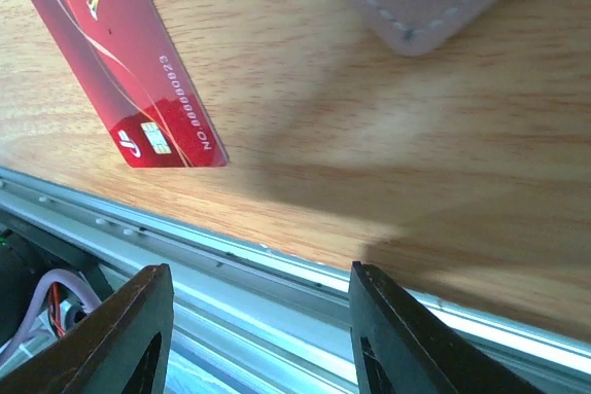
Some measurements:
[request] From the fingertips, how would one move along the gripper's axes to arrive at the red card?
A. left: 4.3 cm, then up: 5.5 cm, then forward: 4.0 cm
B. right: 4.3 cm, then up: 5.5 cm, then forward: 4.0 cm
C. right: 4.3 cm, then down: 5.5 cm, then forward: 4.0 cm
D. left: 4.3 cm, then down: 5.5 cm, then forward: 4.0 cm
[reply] A
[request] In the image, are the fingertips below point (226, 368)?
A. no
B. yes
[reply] A
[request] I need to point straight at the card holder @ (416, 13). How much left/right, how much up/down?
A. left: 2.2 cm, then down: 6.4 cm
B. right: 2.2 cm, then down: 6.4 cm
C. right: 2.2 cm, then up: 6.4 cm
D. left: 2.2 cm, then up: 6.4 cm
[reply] C
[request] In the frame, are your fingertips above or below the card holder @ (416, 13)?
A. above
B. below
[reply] B
